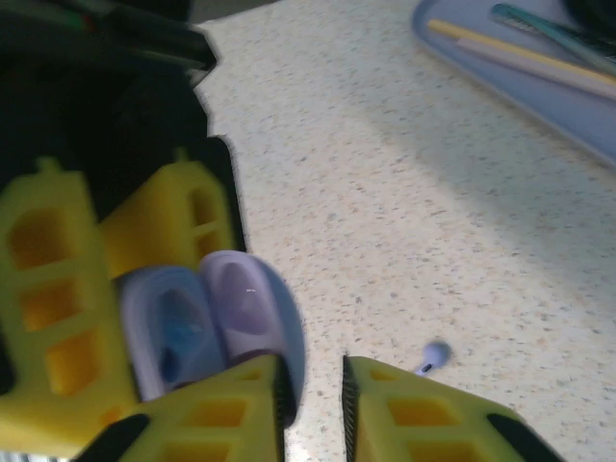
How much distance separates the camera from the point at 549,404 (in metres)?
0.229

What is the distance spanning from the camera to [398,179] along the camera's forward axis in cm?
30.5

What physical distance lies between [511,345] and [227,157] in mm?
228

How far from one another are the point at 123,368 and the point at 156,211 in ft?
0.117

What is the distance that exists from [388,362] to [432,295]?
0.057 m

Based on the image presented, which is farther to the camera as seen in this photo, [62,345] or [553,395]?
[553,395]

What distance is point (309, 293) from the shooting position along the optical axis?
303 millimetres

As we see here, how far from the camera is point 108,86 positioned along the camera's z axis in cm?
8.6

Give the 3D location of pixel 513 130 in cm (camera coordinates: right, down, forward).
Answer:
(15.5, -7.9, 28.4)

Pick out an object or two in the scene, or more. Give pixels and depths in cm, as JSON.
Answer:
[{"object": "lilac tray", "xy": [541, 94], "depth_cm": 28.0}, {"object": "open lilac charging case", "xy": [173, 332], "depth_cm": 8.3}]

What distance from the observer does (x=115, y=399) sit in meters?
0.072

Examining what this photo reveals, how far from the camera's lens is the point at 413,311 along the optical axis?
0.272 metres

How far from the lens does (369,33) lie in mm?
358

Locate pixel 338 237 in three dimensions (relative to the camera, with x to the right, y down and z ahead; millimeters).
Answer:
(24, 2, 308)

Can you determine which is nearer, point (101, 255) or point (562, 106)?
point (101, 255)

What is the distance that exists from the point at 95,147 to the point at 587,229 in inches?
11.23

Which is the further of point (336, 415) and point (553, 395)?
point (336, 415)

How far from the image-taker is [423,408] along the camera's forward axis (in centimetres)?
7.0
